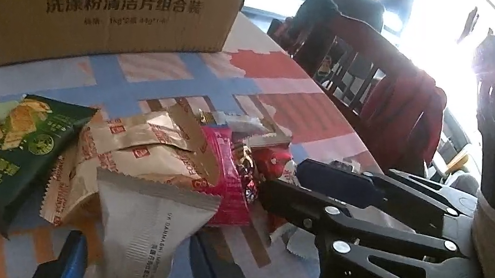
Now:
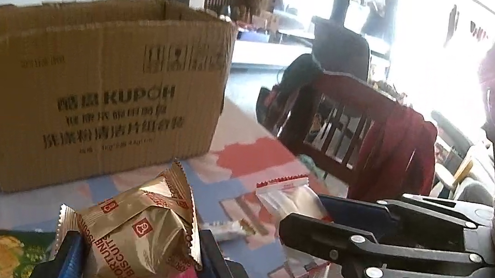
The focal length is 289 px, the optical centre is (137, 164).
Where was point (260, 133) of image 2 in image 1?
[274, 47]
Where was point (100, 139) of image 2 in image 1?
[109, 10]
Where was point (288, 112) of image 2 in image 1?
[301, 42]
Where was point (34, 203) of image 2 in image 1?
[27, 75]
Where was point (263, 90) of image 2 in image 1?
[275, 22]
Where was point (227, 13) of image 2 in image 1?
out of view
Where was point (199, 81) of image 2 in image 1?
out of view
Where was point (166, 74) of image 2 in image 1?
out of view
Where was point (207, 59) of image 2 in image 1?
out of view
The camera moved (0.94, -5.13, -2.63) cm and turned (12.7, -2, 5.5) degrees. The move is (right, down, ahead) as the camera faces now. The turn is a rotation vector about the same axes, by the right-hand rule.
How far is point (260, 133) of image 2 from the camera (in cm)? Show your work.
Match in image 1: (274, 47)
Lens distortion: too large to triangulate
Depth ~ 37.5 cm
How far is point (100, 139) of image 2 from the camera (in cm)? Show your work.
Match in image 1: (109, 10)
Lens distortion: too large to triangulate
Depth ~ 25.7 cm
